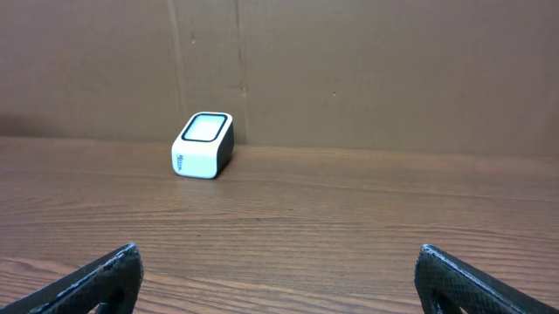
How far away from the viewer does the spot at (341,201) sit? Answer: 17.5 inches
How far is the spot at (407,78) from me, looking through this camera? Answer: 21.8 inches
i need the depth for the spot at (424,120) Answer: 22.8 inches
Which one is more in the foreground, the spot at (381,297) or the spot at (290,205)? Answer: the spot at (381,297)
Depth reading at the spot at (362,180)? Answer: 19.7 inches
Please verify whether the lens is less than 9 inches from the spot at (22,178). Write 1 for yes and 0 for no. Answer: 0
